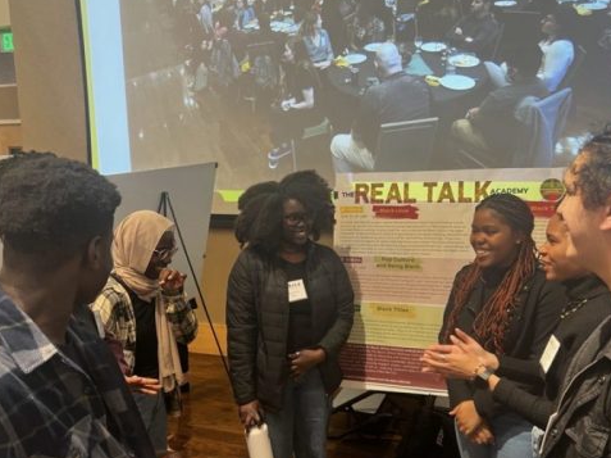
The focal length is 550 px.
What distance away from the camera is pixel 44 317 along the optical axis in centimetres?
89

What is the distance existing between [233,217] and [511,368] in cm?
246

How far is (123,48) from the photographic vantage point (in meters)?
3.87

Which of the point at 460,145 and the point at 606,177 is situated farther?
the point at 460,145

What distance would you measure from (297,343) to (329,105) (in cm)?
175

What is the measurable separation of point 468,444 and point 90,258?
1.35m

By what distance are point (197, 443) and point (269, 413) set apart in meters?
1.19

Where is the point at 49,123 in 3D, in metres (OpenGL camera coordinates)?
(-1.87, 0.76, -4.09)

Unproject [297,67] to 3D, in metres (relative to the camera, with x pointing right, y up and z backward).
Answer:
(-0.05, 0.97, -3.38)

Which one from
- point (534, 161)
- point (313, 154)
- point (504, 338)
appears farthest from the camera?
point (313, 154)

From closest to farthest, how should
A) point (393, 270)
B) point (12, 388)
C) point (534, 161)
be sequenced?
point (12, 388) → point (393, 270) → point (534, 161)

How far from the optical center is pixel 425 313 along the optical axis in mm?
2291

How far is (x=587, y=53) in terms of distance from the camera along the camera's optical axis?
2.71 m

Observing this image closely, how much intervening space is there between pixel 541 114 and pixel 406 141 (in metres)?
0.71

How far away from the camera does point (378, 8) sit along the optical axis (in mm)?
3111

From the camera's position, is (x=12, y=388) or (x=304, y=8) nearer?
(x=12, y=388)

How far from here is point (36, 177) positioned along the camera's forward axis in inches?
34.7

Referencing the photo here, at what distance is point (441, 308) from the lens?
2268 millimetres

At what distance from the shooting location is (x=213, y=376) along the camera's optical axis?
3774 mm

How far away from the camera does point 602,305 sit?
52.0 inches

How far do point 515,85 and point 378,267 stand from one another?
130 centimetres

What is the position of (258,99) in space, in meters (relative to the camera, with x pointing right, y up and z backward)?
(-0.30, 0.81, -3.52)

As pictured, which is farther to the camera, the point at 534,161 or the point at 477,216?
the point at 534,161
